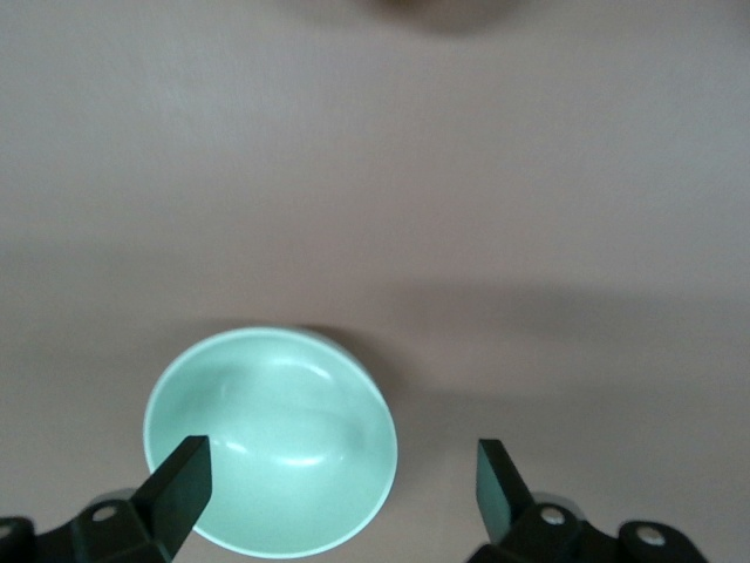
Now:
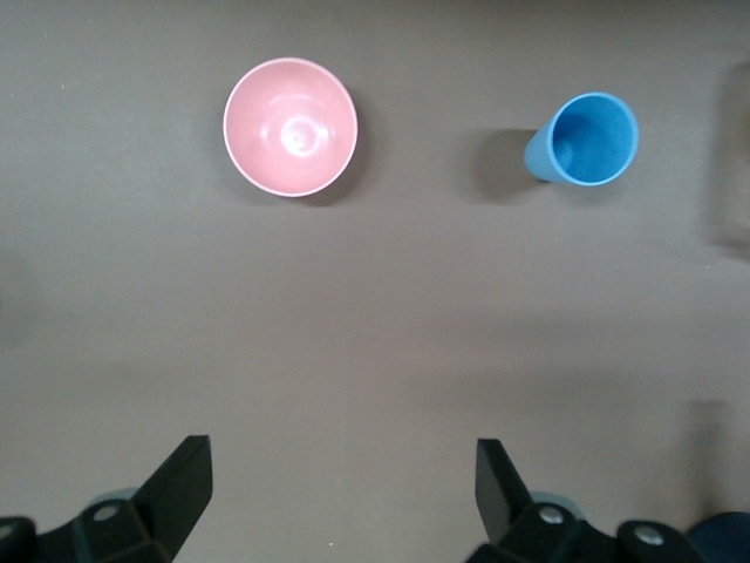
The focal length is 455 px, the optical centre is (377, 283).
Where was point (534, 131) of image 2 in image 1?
out of view
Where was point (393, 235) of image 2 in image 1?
[593, 111]
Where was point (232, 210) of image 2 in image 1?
[264, 37]
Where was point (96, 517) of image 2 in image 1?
on the gripper
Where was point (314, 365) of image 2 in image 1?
[404, 364]
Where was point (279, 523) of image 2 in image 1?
out of view
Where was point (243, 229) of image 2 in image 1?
[283, 79]
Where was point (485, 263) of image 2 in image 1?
out of view
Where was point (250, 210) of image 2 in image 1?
[300, 39]
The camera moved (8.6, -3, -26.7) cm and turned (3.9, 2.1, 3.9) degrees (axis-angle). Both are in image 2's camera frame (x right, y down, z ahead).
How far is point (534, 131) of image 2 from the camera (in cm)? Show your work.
In image 1: out of view, so can't triangulate
Depth by eye ≈ 51.4 cm
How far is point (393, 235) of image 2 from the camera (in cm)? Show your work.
In image 1: (593, 111)
Lens distortion: small
Without the rotation = (593, 111) rotated by (-3.9, -2.1, -3.9) degrees = (558, 135)
Parallax in x = 558 - 393 = 165 px
Pixels from centre = 558 - 377 = 181 px
Depth = (focal length · move right - pixels from centre · move ahead) / parallax = (455 · 8.6 - 181 · (-26.7)) / 165 = (3913 - (-4832.7)) / 165 = 8745.7 / 165 = 53.0 cm
